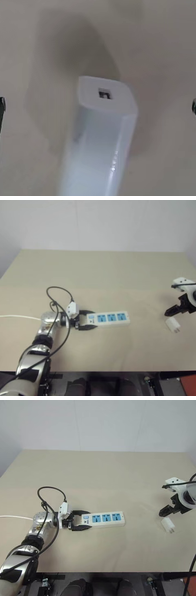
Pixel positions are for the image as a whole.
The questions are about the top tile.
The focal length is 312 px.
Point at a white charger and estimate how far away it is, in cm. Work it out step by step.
Pixel: (98, 146)
Endpoints: (67, 143), (127, 155)
Span in pixels = √((127 - 67)² + (155 - 143)²) = 61 px
Real span ≈ 2.4 cm
Distance = focal length × real span / span in pixels = 312 × 2.4 / 61 = 12.3 cm
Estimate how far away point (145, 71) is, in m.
0.14
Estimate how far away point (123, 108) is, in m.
0.12
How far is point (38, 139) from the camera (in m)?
0.15
